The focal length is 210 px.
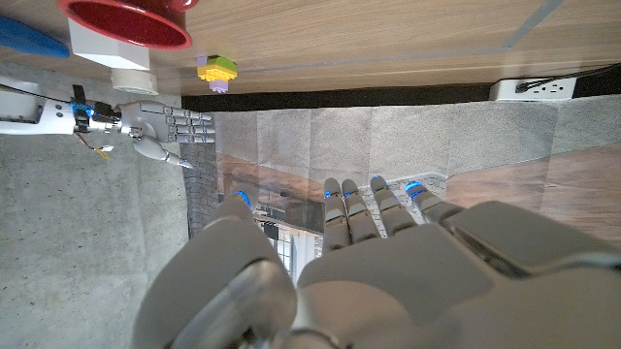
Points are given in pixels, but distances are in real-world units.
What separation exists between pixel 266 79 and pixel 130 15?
479 mm

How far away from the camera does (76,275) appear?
32.70 inches

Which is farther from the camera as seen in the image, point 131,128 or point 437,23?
point 131,128

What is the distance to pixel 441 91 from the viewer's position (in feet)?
2.065

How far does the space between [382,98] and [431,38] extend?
33.8cm

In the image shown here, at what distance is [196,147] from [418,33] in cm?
98.7

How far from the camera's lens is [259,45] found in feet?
1.378

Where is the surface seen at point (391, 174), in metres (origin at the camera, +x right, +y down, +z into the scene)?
(0.253, -0.033, 0.680)

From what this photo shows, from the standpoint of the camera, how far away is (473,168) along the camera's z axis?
59.1 centimetres

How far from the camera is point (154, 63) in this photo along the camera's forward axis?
22.53 inches

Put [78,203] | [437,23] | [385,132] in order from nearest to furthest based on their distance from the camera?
[437,23]
[385,132]
[78,203]

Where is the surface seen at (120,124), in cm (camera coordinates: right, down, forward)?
(-40.2, -11.8, 45.3)

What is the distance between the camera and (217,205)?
39.98 inches

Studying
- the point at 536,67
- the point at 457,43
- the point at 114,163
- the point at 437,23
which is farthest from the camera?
the point at 114,163

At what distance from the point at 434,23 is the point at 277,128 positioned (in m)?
0.603

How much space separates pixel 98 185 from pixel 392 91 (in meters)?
1.167

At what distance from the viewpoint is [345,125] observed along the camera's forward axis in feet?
2.360

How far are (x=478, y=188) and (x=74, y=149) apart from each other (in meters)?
1.366

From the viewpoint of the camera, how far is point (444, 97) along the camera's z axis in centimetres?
62.7

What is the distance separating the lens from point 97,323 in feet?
2.981

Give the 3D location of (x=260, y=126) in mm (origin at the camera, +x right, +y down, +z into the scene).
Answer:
(-204, -215, 856)

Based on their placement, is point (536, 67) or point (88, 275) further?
point (88, 275)

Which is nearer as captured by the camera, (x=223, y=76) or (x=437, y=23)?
(x=437, y=23)
